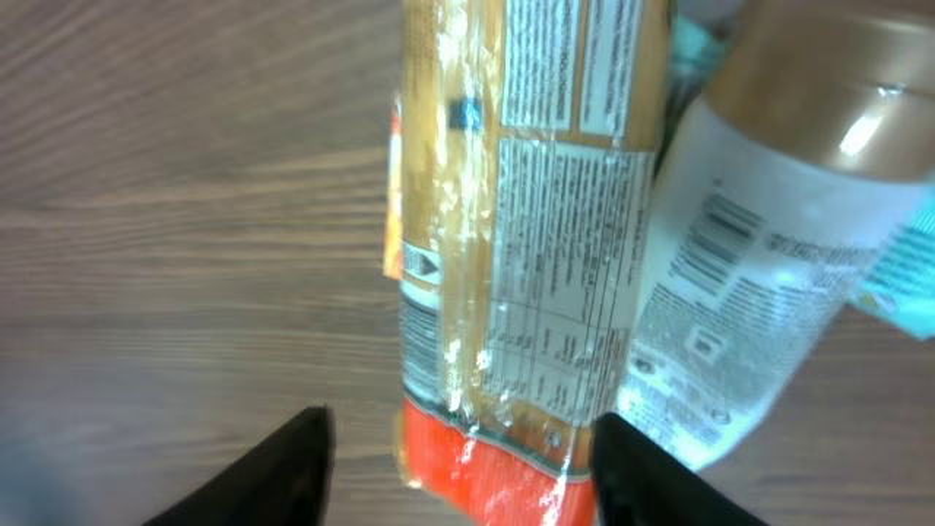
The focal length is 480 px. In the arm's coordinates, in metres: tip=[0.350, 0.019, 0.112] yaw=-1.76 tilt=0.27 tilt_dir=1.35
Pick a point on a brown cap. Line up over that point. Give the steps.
Brown cap: pixel (850, 91)
Where the gripper would land: (511, 305)
Gap right in the image ≈ 0.062 m
Gap up in the image ≈ 0.065 m
Image right, in the arm's axes = (cos(yaw), sin(yaw)) = (cos(-1.76), sin(-1.76)) = (-0.188, -0.982)
Image up, in the arm's axes = (-sin(yaw), cos(yaw)) = (0.982, -0.188)
Move = gap right · image right + gap up · image up = 0.062 · (-0.188, -0.982) + 0.065 · (0.982, -0.188) = (0.052, -0.073) m
Goal = tip + move = (0.350, 0.019) + (0.052, -0.073) = (0.402, -0.054) m
Distance to move = √(0.052² + (-0.073)²) = 0.090 m
Lined up before moving (within 0.02 m)? 0.090 ≥ 0.02, so no
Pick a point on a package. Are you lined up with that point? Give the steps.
Package: pixel (510, 219)
Where the gripper would land: (511, 305)
Gap right in the image ≈ -0.002 m
Gap up in the image ≈ 0.026 m
Image right, in the arm's axes = (cos(yaw), sin(yaw)) = (cos(-1.76), sin(-1.76)) = (-0.188, -0.982)
Image up, in the arm's axes = (-sin(yaw), cos(yaw)) = (0.982, -0.188)
Move = gap right · image right + gap up · image up = -0.002 · (-0.188, -0.982) + 0.026 · (0.982, -0.188) = (0.026, -0.003) m
Goal = tip + move = (0.350, 0.019) + (0.026, -0.003) = (0.376, 0.016) m
Distance to move = √(0.026² + (-0.003)²) = 0.026 m
Lined up (within 0.02 m)? 0.026 ≥ 0.02, so no
